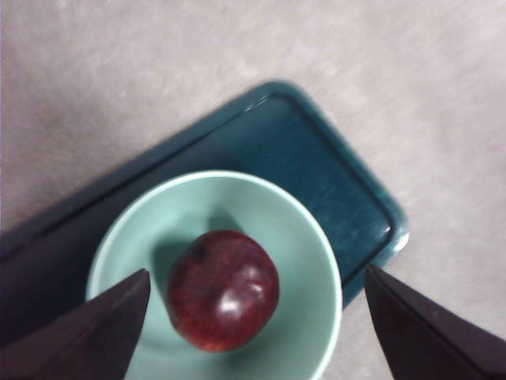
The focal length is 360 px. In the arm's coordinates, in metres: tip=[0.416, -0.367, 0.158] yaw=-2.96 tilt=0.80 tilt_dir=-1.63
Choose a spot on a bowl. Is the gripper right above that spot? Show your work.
Bowl: at (303, 237)
Spot straight below the gripper: (233, 297)
Offset right in the image ≈ 0.042 m
Offset up in the image ≈ 0.036 m
Image right, in the arm's axes = (cos(yaw), sin(yaw)) = (cos(-2.96), sin(-2.96)) = (-0.984, -0.181)
Image up, in the arm's axes = (-sin(yaw), cos(yaw)) = (0.181, -0.984)
Move = offset right × image right + offset up × image up = 0.042 × (-0.984, -0.181) + 0.036 × (0.181, -0.984) = (-0.035, -0.043) m
Goal = tip + move = (0.416, -0.367) + (-0.035, -0.043) = (0.381, -0.410) m
Distance to move = √((-0.035)² + (-0.043)²) = 0.055 m
Lined up (within 0.02 m)? 0.055 ≥ 0.02, so no
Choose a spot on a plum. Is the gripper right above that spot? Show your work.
Plum: at (223, 290)
Spot straight below the gripper: (233, 297)
Offset right in the image ≈ -0.004 m
Offset up in the image ≈ 0.004 m
Image right, in the arm's axes = (cos(yaw), sin(yaw)) = (cos(-2.96), sin(-2.96)) = (-0.984, -0.181)
Image up, in the arm's axes = (-sin(yaw), cos(yaw)) = (0.181, -0.984)
Move = offset right × image right + offset up × image up = -0.004 × (-0.984, -0.181) + 0.004 × (0.181, -0.984) = (0.005, -0.003) m
Goal = tip + move = (0.416, -0.367) + (0.005, -0.003) = (0.421, -0.370) m
Distance to move = √(0.005² + (-0.003)²) = 0.006 m
Lined up (within 0.02 m)? 0.006 < 0.02, so yes
